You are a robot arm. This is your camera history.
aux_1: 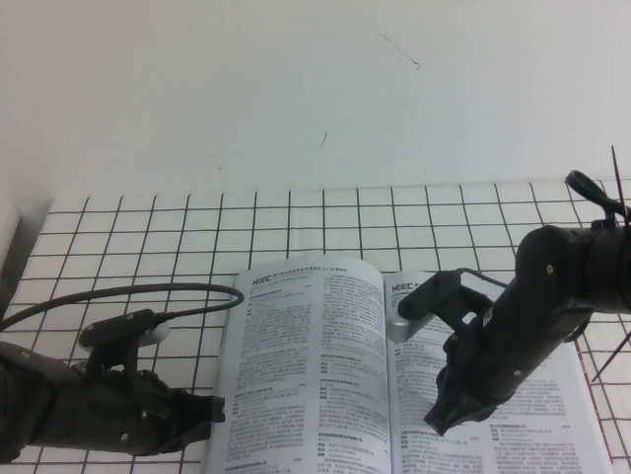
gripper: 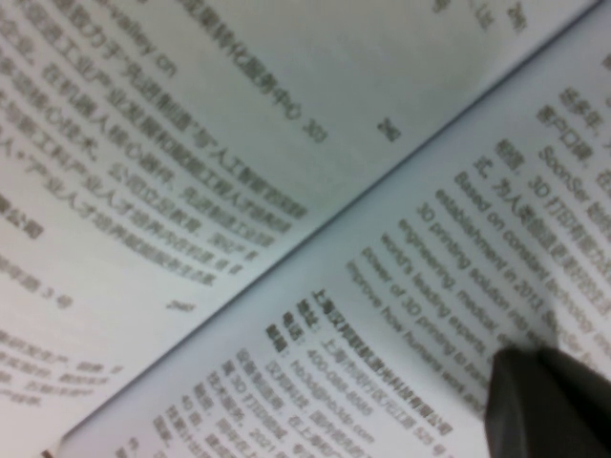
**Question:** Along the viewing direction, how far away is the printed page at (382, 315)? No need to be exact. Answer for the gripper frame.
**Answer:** Roughly 119 millimetres.

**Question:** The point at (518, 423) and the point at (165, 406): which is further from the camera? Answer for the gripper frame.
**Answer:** The point at (165, 406).

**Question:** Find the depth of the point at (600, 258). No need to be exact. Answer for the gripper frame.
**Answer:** Approximately 114 millimetres.

